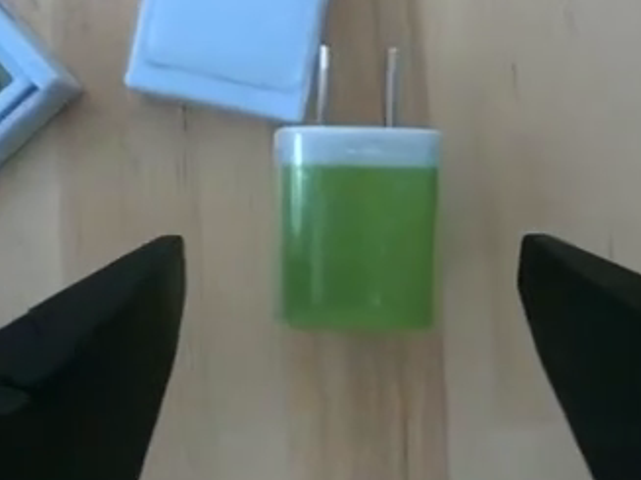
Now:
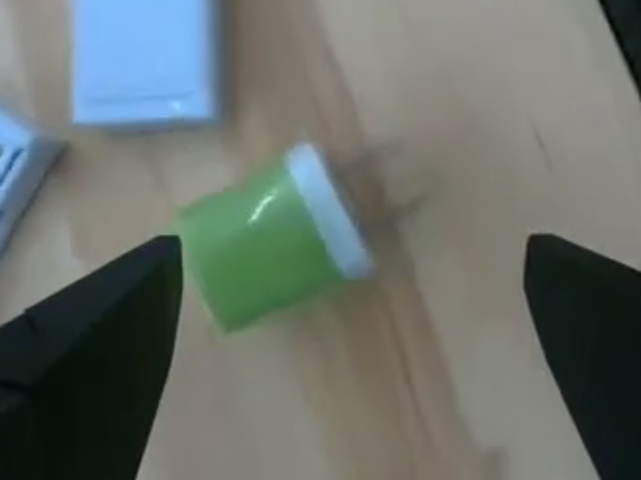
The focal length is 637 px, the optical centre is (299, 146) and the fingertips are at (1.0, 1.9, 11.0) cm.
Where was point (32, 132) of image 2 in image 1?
[54, 69]
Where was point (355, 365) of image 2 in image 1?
[351, 425]
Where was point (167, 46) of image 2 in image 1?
[258, 23]
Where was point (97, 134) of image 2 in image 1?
[136, 98]
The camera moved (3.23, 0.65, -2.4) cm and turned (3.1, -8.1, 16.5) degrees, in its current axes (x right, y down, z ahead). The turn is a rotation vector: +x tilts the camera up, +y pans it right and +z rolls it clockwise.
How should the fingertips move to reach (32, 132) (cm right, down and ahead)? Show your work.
In image 1: (54, 69)
Lens distortion: small
With the camera's turn undone = (54, 69) rotated by (-3.1, 8.1, -16.5) degrees = (146, 163)
Shift in x = 146 − 32 = 114 px
Pixels from centre = 146 − 299 = -153 px
Depth = (focal length × move right − pixels from centre × move ahead) / shift = (637 × 3.23 − (-153) × (-2.4)) / 114 = (2057.51 − 367.2) / 114 = 1690.31 / 114 = 14.8 cm
Right of the camera = (x − centre x) × depth / focal length = (32 − 299) × 14.8 / 637 = -6.2 cm
Down from the camera = (y − centre y) × depth / focal length = (132 − 146) × 14.8 / 637 = -0.3 cm
Offset = (right, down, depth) − fingertips = (-6.2, -0.3, 14.8) − (1.0, 1.9, 11.0) = (-7.2, -2.2, 3.8) cm
Between the fingers? no
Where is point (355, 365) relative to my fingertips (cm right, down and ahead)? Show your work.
In image 1: (351, 425)
Lens distortion: small
With the camera's turn undone = (351, 425) rotated by (-3.1, 8.1, -16.5) degrees = (532, 435)
Shift in x = 532 − 355 = 177 px
Pixels from centre = 532 − 299 = 233 px
Depth = (focal length × move right − pixels from centre × move ahead) / shift = (637 × 3.23 − 233 × (-2.4)) / 177 = (2057.51 − (-559.2)) / 177 = 2616.71 / 177 = 14.8 cm
Right of the camera = (x − centre x) × depth / focal length = (355 − 299) × 14.8 / 637 = 1.3 cm
Down from the camera = (y − centre y) × depth / focal length = (365 − 146) × 14.8 / 637 = 5.1 cm
Offset = (right, down, depth) − fingertips = (1.3, 5.1, 14.8) − (1.0, 1.9, 11.0) = (0.3, 3.2, 3.8) cm
Between the fingers? no
